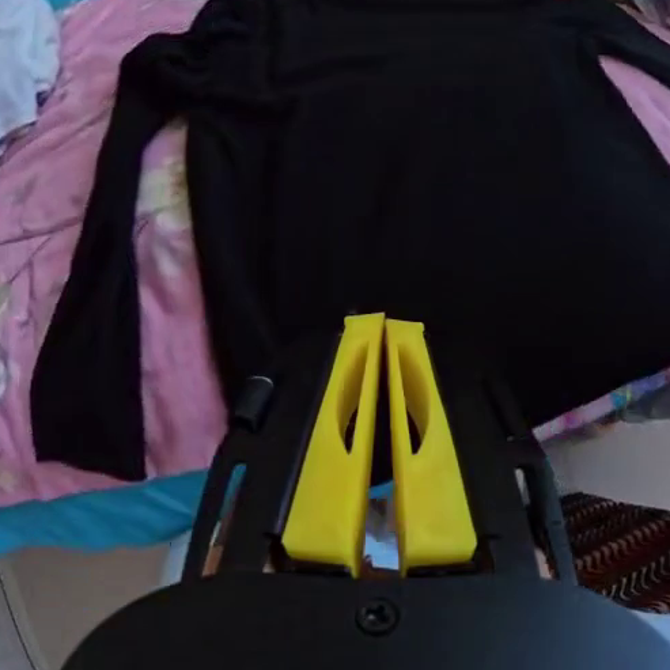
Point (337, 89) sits 31.4 cm from the camera.
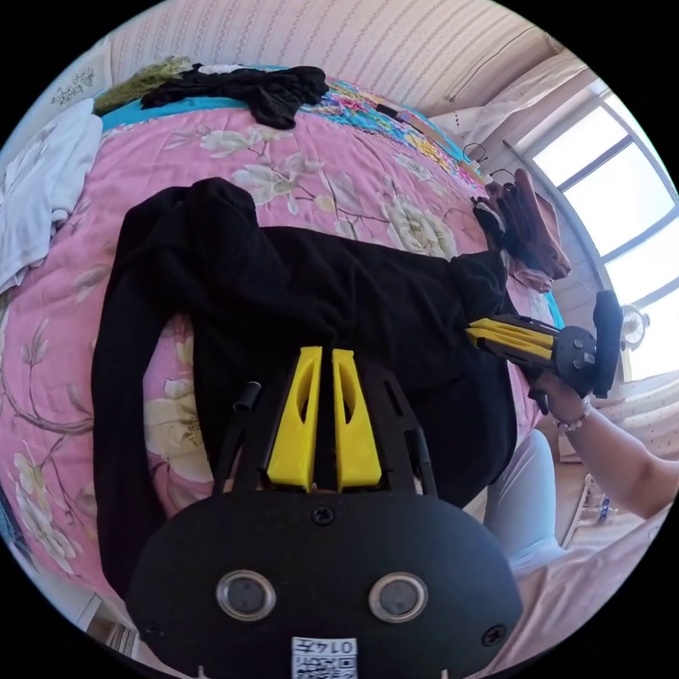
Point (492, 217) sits 47.7 cm from the camera.
